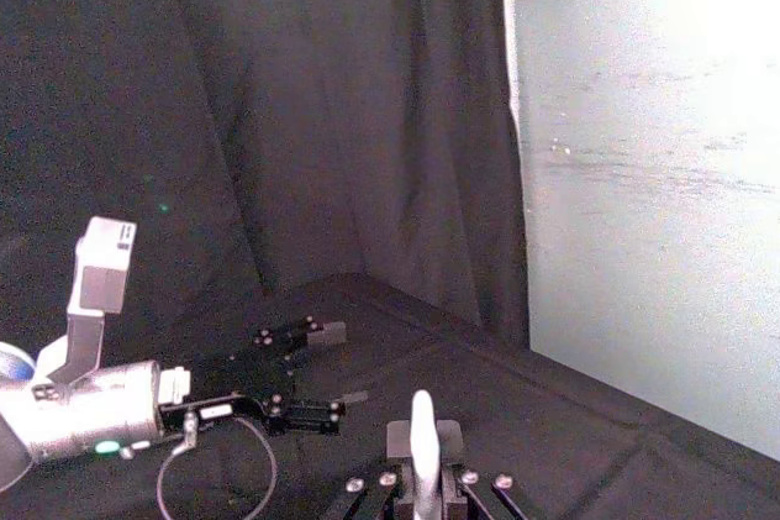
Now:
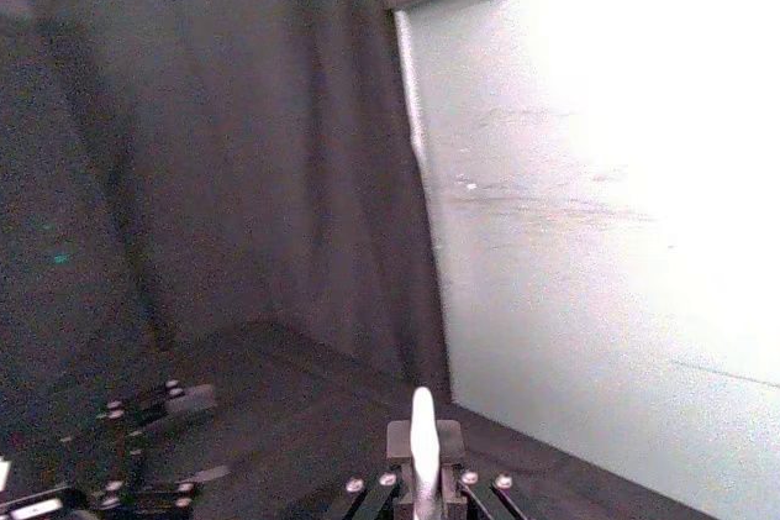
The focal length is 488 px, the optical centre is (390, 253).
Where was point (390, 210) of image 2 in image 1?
[481, 172]
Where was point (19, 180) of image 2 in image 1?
[152, 131]
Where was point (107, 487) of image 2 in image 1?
[272, 399]
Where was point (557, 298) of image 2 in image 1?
[650, 267]
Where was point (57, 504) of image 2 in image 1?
[229, 409]
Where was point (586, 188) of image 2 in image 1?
[696, 155]
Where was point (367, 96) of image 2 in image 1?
[467, 57]
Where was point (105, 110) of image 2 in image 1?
[226, 66]
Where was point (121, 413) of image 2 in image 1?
[271, 340]
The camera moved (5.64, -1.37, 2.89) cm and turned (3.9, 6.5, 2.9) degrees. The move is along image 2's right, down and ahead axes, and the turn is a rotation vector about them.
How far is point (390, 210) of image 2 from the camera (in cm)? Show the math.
Same point in image 1: (481, 172)
Lens distortion: small
With the camera's turn undone = (481, 172) rotated by (-3.9, -6.5, -2.9) degrees = (421, 204)
Disparity in x = 421 - 390 = 31 px
Pixels from centre = 421 - 390 = 31 px
Depth = (focal length × move right - pixels from centre × move ahead) / disparity = (488 × 5.64 - 31 × 2.89) / 31 = (2752.32 - 89.59) / 31 = 2662.73 / 31 = 85.9 cm
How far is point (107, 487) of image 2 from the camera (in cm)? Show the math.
Same point in image 1: (272, 399)
Lens distortion: small
With the camera's turn undone = (272, 399) rotated by (-3.9, -6.5, -2.9) degrees = (217, 449)
Disparity in x = 217 - 107 = 110 px
Pixels from centre = 217 - 390 = -173 px
Depth = (focal length × move right - pixels from centre × move ahead) / disparity = (488 × 5.64 - (-173) × 2.89) / 110 = (2752.32 - (-499.97)) / 110 = 3252.29 / 110 = 29.6 cm
